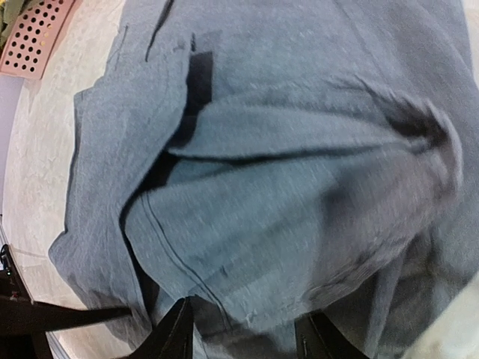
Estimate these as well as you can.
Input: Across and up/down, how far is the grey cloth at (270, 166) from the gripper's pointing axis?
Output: Shift 0.9 cm to the right and 5.5 cm up.
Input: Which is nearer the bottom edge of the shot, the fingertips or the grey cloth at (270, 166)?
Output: The fingertips are nearer the bottom of the shot than the grey cloth at (270, 166).
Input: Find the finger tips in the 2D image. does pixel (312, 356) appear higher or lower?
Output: Pixel (312, 356) is lower in the 2D image.
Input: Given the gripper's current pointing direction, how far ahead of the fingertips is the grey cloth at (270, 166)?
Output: Estimated 1.7 cm.
